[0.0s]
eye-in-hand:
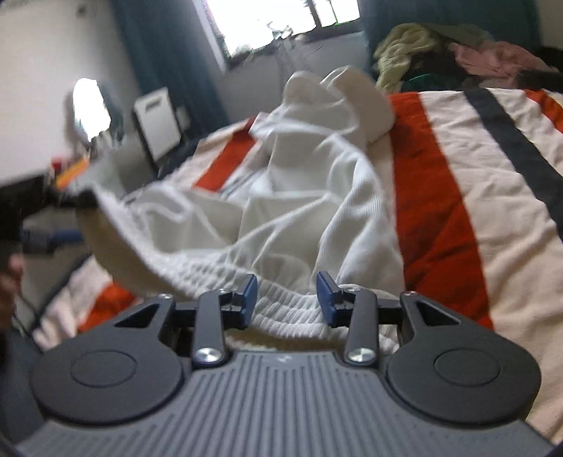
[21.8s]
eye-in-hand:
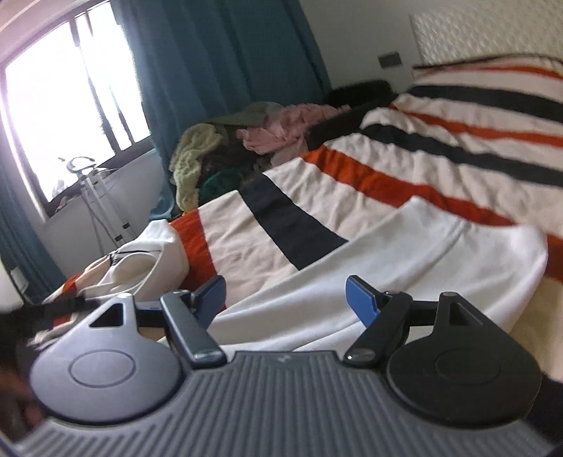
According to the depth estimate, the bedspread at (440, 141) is 21.8 inches from the camera.
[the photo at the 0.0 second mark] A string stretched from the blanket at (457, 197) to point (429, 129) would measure 9.2 inches.
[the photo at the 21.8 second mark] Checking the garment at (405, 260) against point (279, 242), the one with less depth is the garment at (405, 260).
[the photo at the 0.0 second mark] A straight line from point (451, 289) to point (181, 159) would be 28.6 inches long.
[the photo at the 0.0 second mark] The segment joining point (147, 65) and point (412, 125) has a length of 82.5 inches.
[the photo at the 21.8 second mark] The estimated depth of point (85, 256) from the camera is 57.2 inches.
